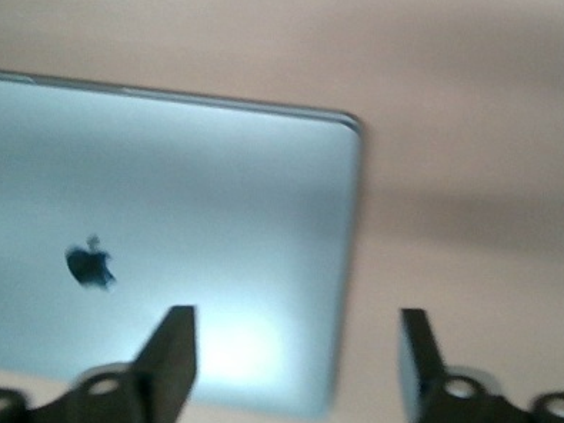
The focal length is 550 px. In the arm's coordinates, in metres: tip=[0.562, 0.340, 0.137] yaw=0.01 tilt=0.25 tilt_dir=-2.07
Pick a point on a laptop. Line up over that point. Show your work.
Laptop: at (56, 210)
Spot straight below the gripper: (345, 162)
Gap right in the image ≈ -0.170 m
Gap up in the image ≈ -0.035 m
Image right, in the arm's axes = (cos(yaw), sin(yaw)) = (cos(0.01), sin(0.01)) = (1.000, 0.010)
Image up, in the arm's axes = (-sin(yaw), cos(yaw)) = (-0.010, 1.000)
Move = gap right × image right + gap up × image up = -0.170 × (1.000, 0.010) + (-0.035) × (-0.010, 1.000) = (-0.170, -0.037) m
Goal = tip + move = (0.562, 0.340) + (-0.170, -0.037) = (0.392, 0.303) m
Distance to move = √((-0.170)² + (-0.037)²) = 0.174 m
Lined up before the move (within 0.02 m)? 0.174 ≥ 0.02, so no
